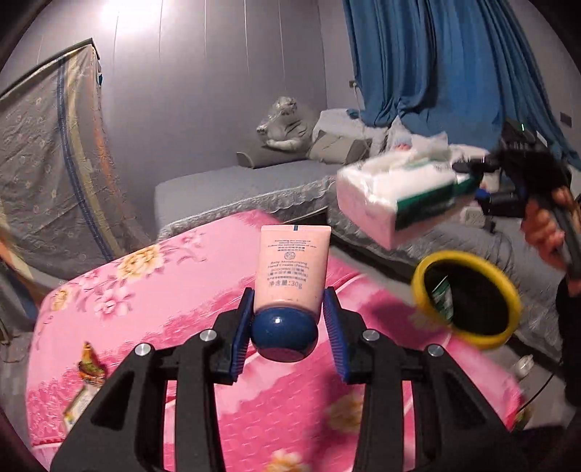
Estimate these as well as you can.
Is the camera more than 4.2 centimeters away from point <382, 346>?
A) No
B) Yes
B
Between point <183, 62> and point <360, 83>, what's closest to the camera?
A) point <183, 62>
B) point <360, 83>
A
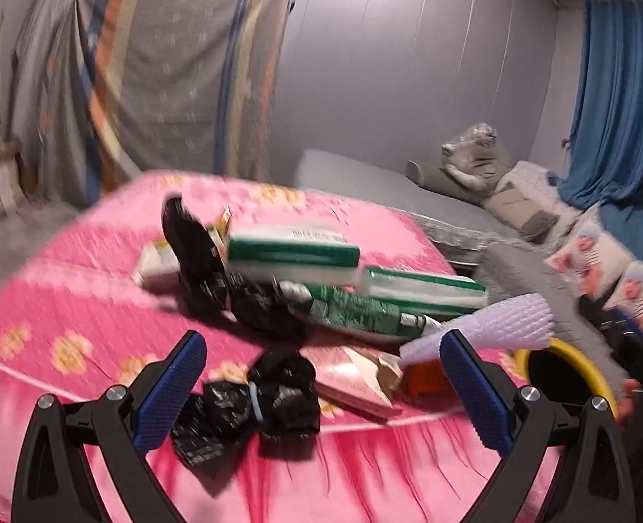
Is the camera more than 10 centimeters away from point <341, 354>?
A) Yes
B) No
A
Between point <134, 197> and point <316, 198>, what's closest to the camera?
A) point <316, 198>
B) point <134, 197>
B
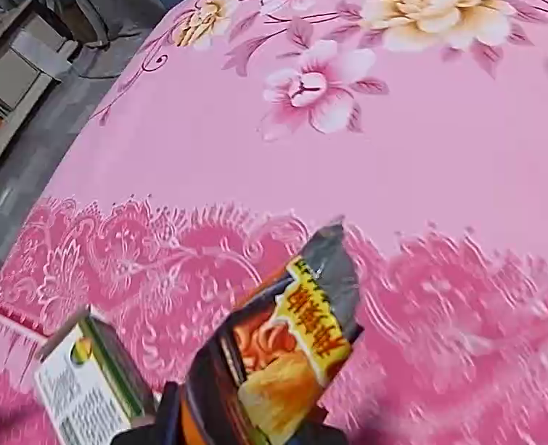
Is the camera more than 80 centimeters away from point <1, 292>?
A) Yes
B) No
B
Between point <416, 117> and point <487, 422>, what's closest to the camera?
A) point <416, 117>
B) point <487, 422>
B
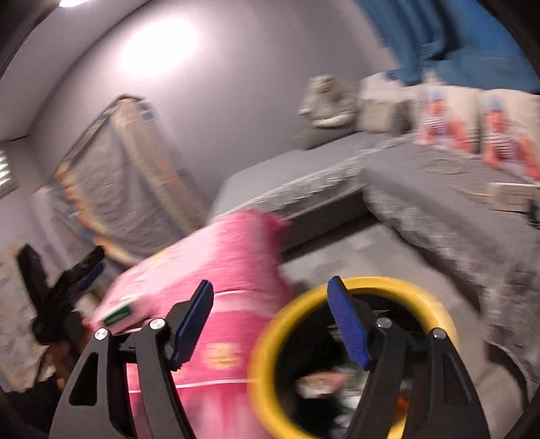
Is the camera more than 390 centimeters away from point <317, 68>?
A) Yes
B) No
B
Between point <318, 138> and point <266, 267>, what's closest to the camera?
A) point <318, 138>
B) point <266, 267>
B
